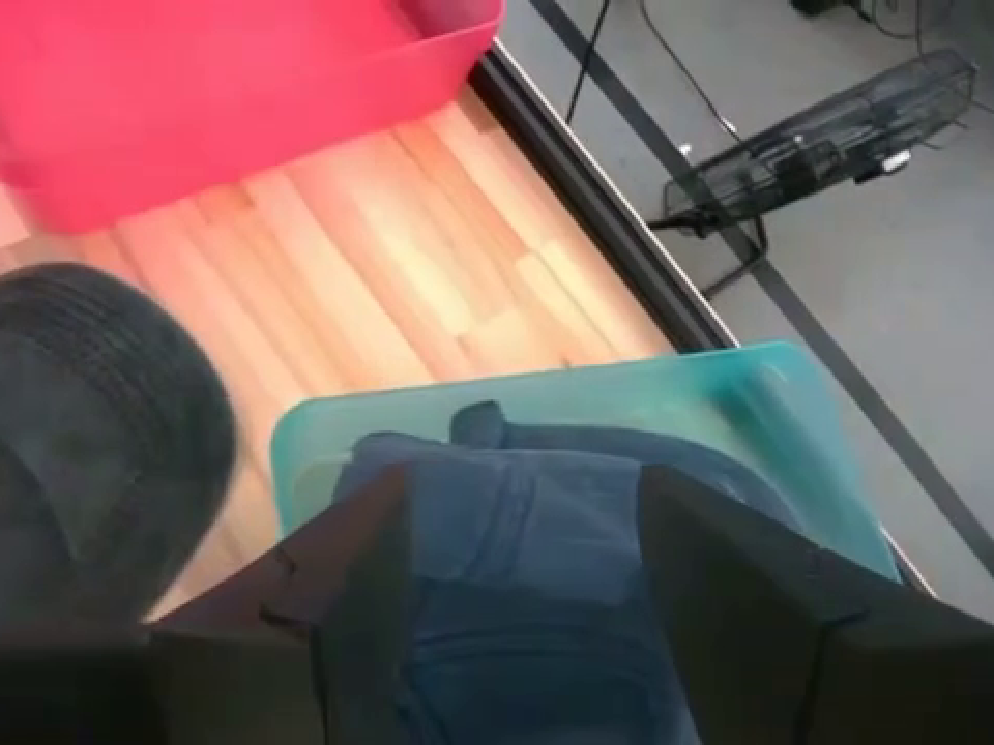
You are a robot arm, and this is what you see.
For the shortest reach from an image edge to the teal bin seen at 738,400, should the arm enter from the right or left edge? right
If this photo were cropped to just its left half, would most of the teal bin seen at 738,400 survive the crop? no
